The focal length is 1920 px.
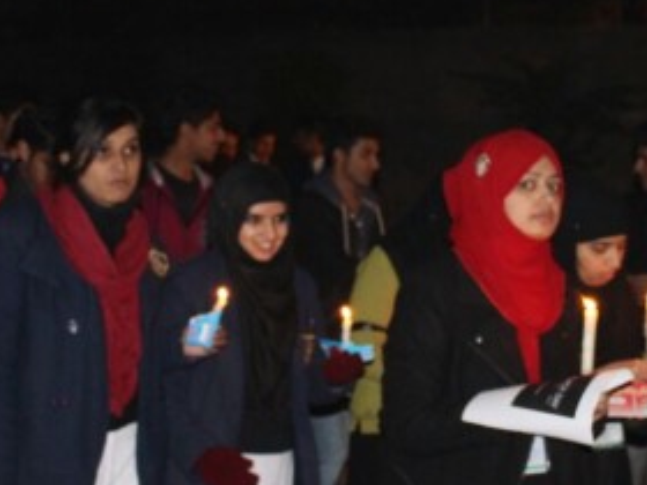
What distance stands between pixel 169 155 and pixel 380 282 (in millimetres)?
2006

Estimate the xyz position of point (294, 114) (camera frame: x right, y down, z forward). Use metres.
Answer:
(-0.36, -1.59, 23.96)

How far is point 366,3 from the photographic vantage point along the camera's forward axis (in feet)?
83.6

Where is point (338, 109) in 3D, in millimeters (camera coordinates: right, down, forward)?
(187, -1664, 24119)

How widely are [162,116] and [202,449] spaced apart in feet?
11.3

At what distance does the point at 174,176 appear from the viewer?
9.47 m

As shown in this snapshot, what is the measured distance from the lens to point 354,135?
35.3ft

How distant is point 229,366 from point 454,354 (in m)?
0.94

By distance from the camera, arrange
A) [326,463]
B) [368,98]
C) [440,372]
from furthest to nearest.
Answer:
1. [368,98]
2. [326,463]
3. [440,372]

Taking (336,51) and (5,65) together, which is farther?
(5,65)

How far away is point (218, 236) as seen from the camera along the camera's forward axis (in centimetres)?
678

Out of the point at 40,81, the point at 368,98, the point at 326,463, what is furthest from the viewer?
the point at 40,81

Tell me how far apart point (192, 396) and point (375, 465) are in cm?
136

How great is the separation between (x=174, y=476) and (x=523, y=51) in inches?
639

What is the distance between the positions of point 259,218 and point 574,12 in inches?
614

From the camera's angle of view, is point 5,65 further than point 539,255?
Yes

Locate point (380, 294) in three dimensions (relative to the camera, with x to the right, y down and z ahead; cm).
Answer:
(23, 21, 790)

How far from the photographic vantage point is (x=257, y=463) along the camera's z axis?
22.0 ft

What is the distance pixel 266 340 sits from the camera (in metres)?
6.79

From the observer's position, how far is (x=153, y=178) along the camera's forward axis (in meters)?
9.01

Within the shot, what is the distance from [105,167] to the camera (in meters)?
6.68

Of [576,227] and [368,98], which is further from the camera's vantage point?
[368,98]

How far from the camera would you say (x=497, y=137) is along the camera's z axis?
6.41 metres
